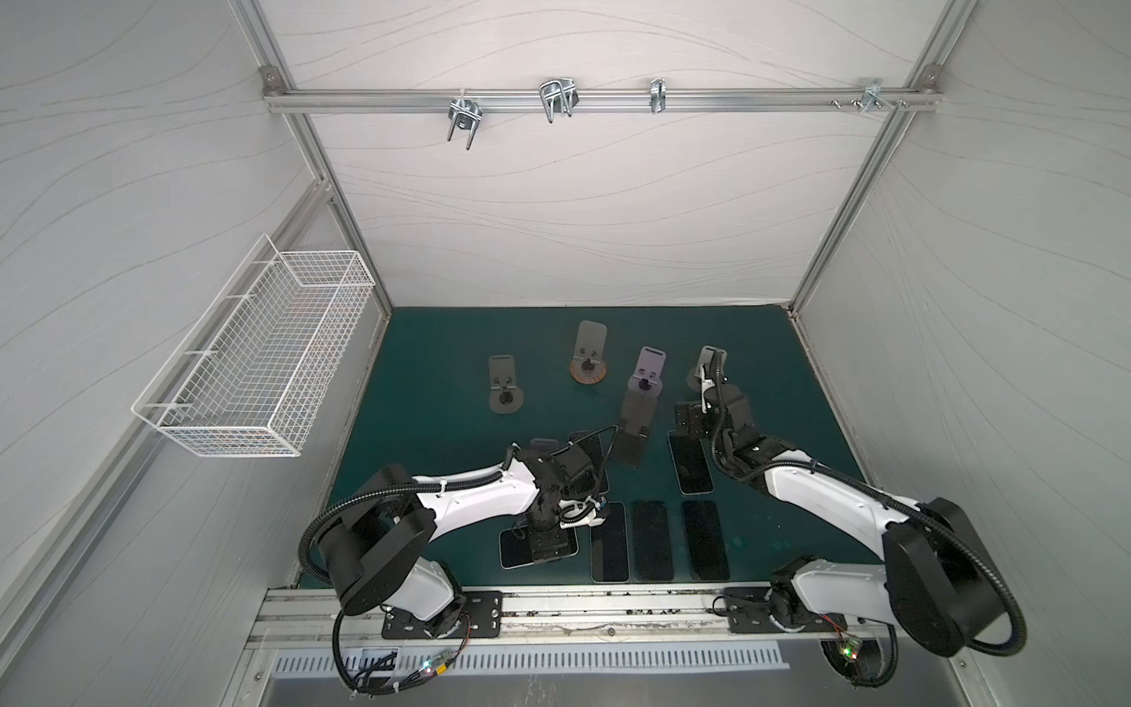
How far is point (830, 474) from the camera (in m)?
0.56
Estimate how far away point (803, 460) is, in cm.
58.0
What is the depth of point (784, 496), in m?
0.60
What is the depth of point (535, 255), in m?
1.15
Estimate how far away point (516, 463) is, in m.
0.61
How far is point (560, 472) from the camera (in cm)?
69.0
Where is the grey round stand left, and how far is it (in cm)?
(505, 398), 105.9 cm
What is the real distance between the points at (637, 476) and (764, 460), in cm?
34.9
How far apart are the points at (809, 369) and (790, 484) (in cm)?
64.2
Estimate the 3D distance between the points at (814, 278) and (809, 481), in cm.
79.4
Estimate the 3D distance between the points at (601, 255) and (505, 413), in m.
0.49
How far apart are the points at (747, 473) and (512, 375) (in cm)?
55.1
